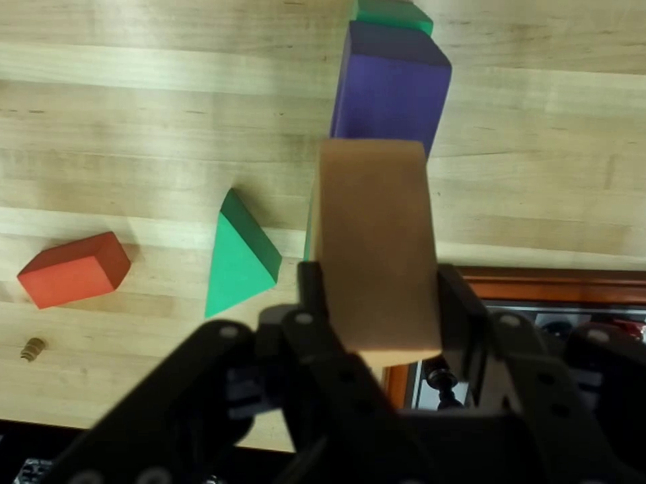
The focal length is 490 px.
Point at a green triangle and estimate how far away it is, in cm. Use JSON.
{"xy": [237, 269], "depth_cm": 36.7}
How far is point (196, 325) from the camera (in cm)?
45.5
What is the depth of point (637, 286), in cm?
37.1
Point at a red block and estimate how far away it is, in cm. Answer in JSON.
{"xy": [68, 277], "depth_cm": 38.9}
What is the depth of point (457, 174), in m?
0.352
